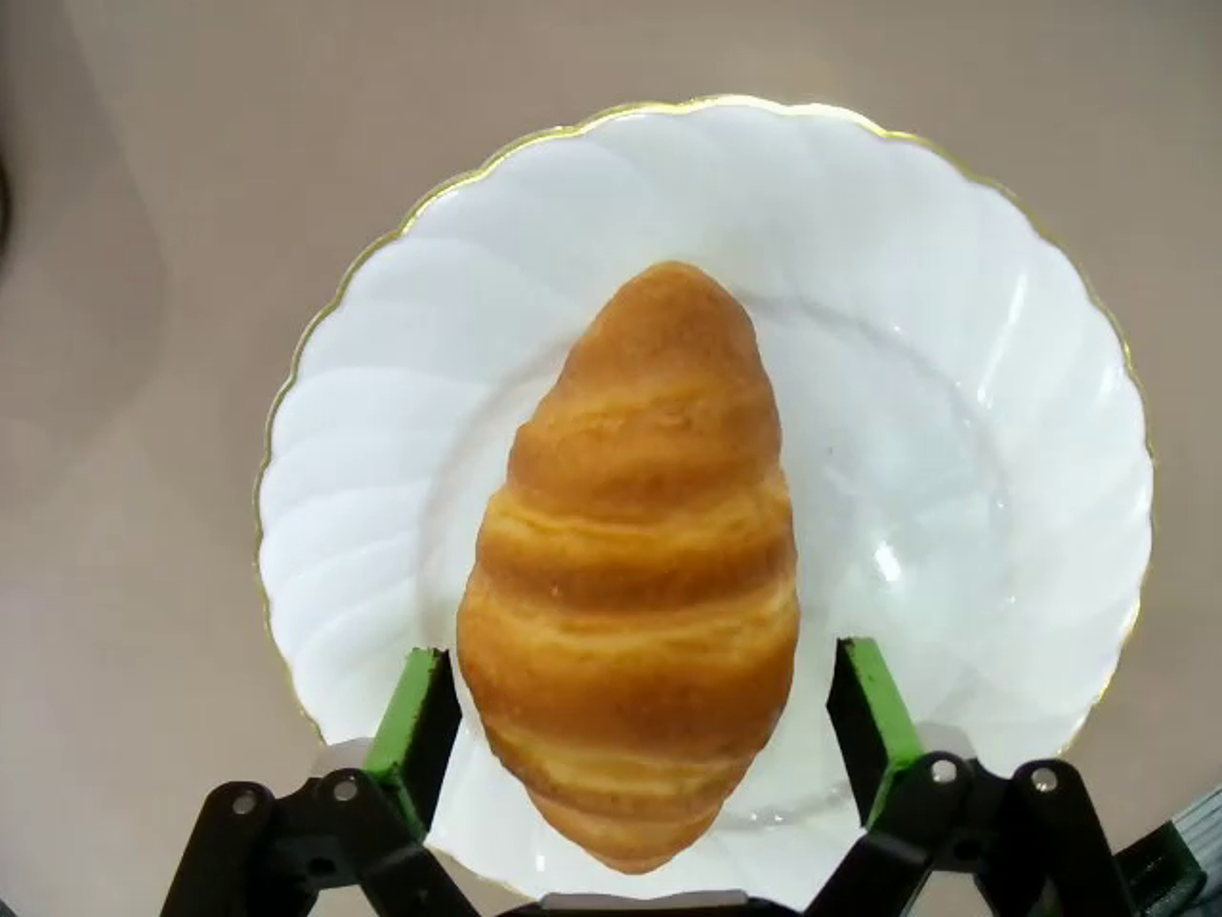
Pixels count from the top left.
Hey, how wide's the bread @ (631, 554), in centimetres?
About 6.1 centimetres across.
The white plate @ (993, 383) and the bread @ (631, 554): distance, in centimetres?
That's roughly 8.6 centimetres.
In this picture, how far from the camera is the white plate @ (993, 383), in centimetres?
Somewhere near 13.0 centimetres.
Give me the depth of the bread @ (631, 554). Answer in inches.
4.5 inches, roughly.
